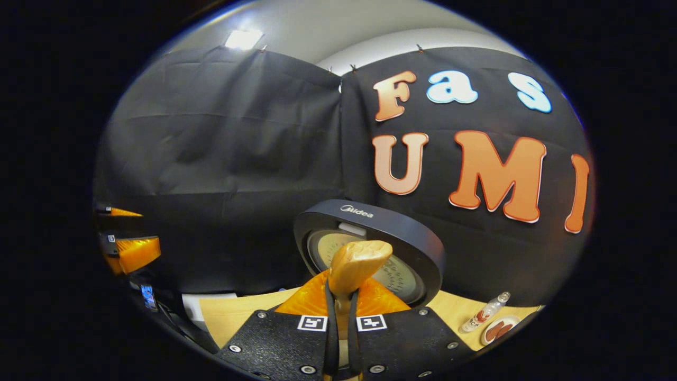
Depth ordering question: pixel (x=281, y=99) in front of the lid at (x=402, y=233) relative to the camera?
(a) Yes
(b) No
(b)

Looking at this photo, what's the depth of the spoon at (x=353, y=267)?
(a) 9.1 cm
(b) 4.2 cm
(a)

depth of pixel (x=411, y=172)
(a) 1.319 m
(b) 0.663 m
(b)

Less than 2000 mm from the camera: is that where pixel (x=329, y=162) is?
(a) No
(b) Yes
(b)

